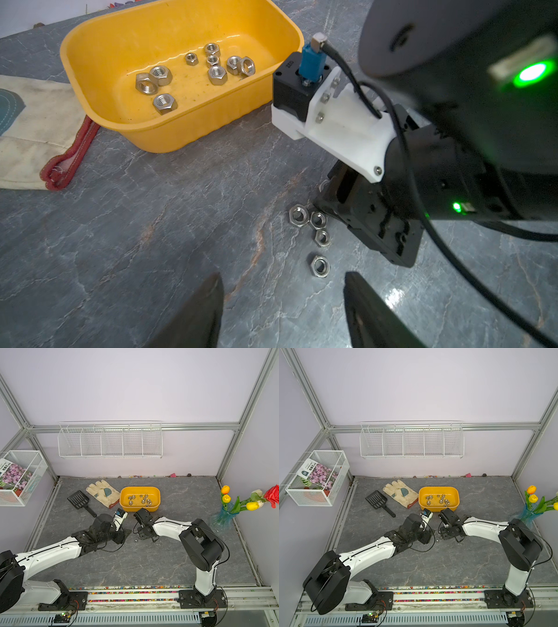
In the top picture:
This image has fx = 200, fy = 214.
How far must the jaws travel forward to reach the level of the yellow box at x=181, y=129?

13.6 cm from the fingertips.

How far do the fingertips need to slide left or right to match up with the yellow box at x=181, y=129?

Should be 10.3 cm left.

